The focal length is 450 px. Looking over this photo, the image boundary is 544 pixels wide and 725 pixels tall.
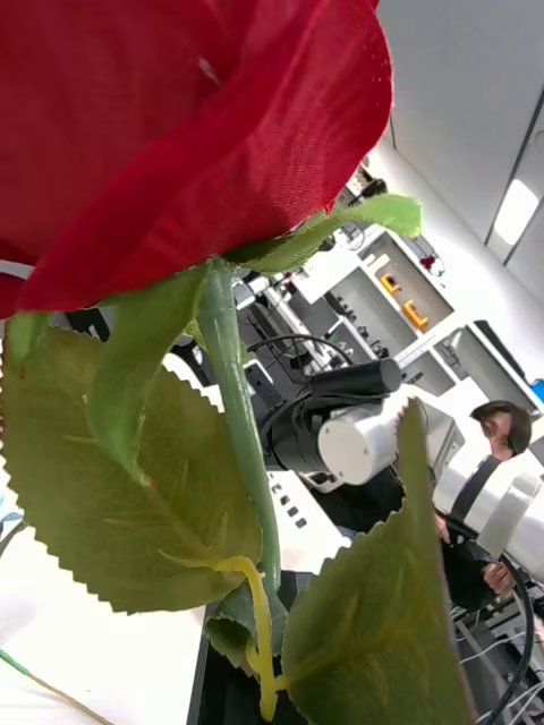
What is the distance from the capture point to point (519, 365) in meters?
4.47

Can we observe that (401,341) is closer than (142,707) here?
No

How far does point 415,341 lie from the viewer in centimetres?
488.0

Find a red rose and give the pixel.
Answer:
(192, 137)

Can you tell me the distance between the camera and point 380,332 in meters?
5.01

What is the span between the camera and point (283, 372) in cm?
402.8

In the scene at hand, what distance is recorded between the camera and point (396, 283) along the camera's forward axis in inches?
198.79

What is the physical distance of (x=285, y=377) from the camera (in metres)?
4.02

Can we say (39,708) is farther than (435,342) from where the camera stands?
No

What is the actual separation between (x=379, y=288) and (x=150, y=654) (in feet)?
16.20

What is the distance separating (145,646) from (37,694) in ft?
0.41

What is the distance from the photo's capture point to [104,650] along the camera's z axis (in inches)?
16.81

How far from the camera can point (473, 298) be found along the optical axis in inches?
183.58

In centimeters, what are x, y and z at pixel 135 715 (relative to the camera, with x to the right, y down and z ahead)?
(-12.5, 33.0, 41.0)

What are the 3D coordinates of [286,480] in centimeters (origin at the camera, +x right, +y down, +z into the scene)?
(3.0, 21.4, 80.4)

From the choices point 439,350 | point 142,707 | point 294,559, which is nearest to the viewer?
point 142,707

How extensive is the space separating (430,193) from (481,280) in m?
1.13

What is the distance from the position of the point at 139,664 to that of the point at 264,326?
3.22 m
